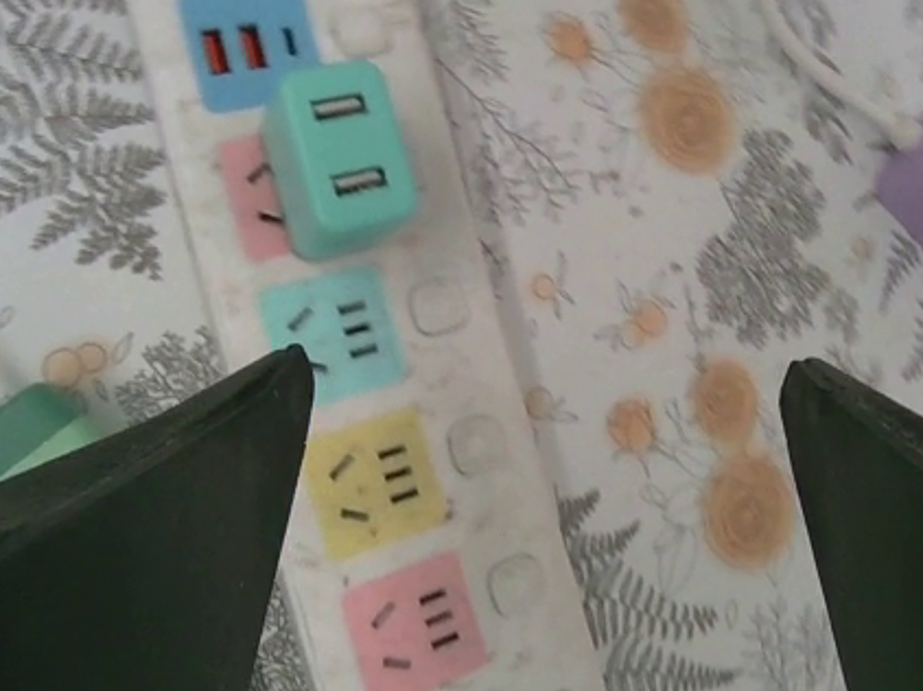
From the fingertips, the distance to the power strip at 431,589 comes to 12 centimetres.
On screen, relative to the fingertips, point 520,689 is lower.
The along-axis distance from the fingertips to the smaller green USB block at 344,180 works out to 6 centimetres.
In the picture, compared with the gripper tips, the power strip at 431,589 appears lower.
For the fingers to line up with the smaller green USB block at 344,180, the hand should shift 5 centimetres left.
